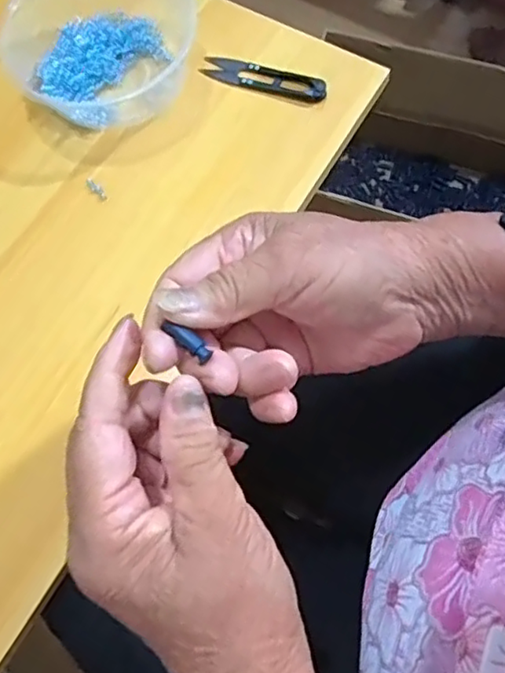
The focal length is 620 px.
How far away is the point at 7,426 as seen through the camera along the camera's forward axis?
1.368 feet

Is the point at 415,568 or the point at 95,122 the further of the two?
the point at 95,122

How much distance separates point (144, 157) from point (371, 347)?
273 millimetres

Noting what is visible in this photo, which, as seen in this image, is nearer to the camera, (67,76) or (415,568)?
(415,568)

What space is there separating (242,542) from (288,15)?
115.1 centimetres

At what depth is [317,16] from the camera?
112.5 centimetres

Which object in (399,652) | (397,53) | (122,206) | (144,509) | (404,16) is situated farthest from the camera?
(404,16)

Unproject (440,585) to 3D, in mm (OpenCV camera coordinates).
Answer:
(86, 111, 292)

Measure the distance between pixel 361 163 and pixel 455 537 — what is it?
79.4 centimetres

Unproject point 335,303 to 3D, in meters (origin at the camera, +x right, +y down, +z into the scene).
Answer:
(0.035, -0.015, 0.256)

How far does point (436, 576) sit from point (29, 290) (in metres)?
0.312

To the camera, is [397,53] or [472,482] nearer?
[472,482]

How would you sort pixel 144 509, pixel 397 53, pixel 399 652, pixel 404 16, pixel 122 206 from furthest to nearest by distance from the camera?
pixel 404 16, pixel 397 53, pixel 122 206, pixel 399 652, pixel 144 509

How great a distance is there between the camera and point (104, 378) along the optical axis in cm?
24.6

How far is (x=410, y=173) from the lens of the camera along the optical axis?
0.978m

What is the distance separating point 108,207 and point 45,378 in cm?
13.0

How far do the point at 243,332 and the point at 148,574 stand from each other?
10.3 cm

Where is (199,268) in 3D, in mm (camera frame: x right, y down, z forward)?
(-23, -30, 268)

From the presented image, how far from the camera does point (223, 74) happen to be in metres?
0.476

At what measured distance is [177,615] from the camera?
0.225m

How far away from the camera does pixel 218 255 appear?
0.269 m

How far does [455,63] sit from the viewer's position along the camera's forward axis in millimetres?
781

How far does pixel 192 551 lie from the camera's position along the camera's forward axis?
226 mm
